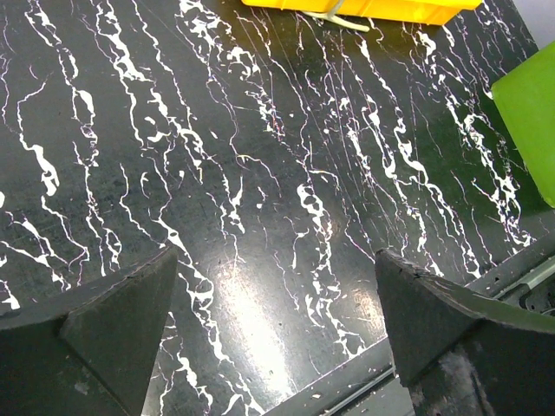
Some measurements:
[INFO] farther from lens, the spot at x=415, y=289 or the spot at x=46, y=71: the spot at x=46, y=71
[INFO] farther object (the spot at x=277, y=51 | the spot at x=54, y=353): the spot at x=277, y=51
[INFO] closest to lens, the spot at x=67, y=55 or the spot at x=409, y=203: the spot at x=67, y=55
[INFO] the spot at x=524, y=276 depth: 48 cm
